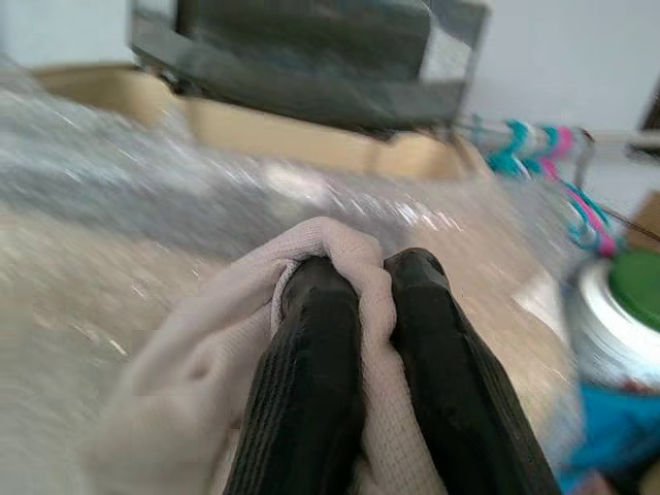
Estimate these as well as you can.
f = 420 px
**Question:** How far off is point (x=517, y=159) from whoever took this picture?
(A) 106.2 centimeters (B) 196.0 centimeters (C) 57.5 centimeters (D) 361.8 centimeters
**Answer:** C

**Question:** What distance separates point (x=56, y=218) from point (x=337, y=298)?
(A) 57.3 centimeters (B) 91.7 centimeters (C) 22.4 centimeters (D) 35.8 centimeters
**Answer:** C

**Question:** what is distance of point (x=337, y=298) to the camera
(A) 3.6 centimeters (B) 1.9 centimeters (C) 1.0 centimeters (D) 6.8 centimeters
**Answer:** D

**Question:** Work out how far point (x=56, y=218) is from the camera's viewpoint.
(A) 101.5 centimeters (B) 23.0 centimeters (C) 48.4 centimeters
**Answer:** B

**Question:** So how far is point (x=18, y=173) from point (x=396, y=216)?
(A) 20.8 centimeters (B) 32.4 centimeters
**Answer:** A

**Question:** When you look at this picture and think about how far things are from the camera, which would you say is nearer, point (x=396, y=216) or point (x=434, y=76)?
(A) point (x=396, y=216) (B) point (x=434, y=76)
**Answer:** A

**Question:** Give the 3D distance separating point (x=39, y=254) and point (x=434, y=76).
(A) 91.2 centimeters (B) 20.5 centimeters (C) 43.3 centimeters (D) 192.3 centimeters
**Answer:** C

